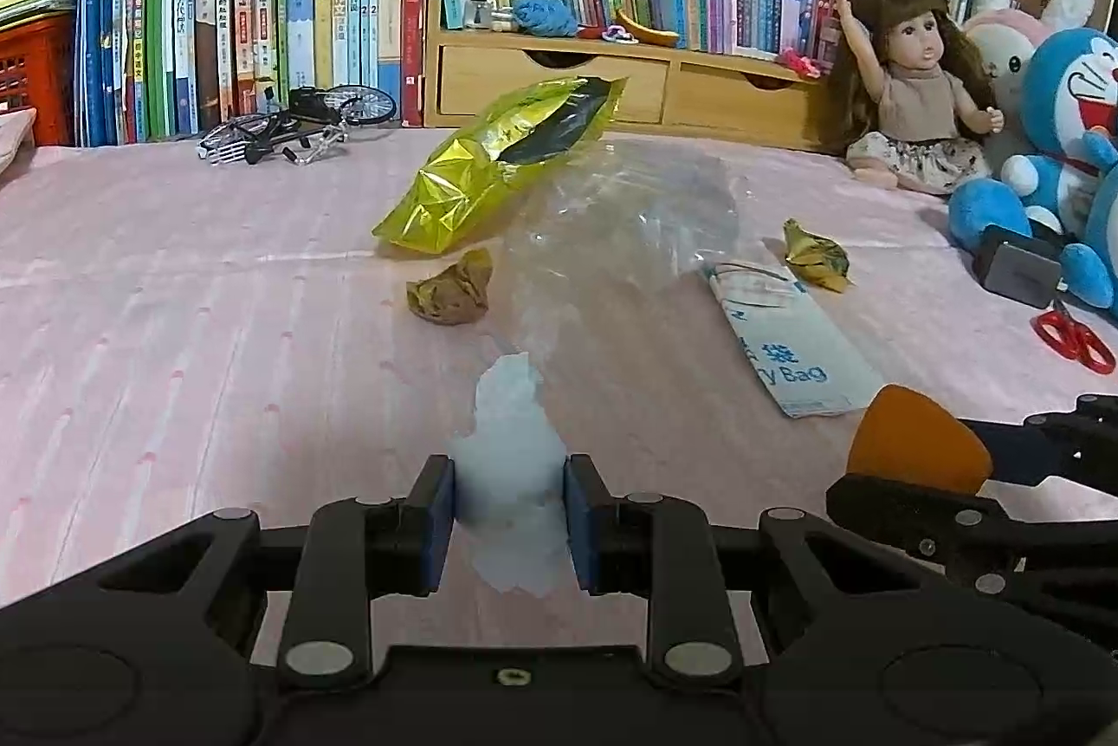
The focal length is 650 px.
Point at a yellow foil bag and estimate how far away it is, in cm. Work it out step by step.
Location: (500, 164)
Endpoints: (389, 245), (598, 77)
Span in the image = √((598 - 389)² + (245 - 77)²) = 268 px
Actual span ≈ 13.6 cm
Distance = focal length · actual span / span in the image = 650 · 13.6 / 268 = 33.0 cm
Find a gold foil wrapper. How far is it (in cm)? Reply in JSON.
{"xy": [817, 253], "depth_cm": 36.3}
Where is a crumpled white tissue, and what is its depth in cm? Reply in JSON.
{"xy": [509, 452], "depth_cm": 13.6}
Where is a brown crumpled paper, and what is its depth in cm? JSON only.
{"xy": [451, 288], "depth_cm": 29.2}
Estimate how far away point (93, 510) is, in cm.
17.6
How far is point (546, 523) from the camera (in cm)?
13.0
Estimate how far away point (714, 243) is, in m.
0.307
